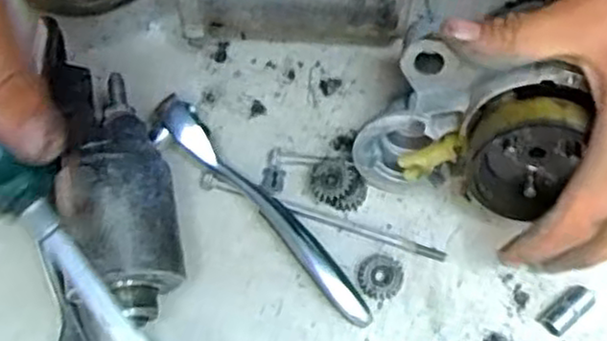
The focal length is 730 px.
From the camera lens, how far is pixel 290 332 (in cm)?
34.6

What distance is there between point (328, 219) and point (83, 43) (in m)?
0.167

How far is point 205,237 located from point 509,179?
0.149 meters

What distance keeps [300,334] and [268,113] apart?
0.387ft

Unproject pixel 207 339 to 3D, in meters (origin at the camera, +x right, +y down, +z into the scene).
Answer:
(-0.046, 0.081, 0.345)

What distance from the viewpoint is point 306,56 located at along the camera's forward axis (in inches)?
15.74

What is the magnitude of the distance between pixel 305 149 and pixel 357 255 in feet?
0.205

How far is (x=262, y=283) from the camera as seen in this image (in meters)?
0.355

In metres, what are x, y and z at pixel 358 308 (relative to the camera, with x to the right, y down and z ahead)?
(0.026, 0.065, 0.338)

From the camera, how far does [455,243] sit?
1.178 feet

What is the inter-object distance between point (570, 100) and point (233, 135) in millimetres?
169

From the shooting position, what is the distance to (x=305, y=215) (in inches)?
14.30

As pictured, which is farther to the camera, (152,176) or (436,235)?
(436,235)

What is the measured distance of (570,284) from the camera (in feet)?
1.143

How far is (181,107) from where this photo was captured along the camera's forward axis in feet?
1.189

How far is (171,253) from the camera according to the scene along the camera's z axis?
320 millimetres

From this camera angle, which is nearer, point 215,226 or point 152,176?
point 152,176

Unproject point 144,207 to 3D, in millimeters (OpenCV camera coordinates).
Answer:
(-69, 16, 319)

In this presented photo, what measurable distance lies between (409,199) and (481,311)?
0.066m

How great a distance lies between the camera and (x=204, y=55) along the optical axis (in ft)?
1.314
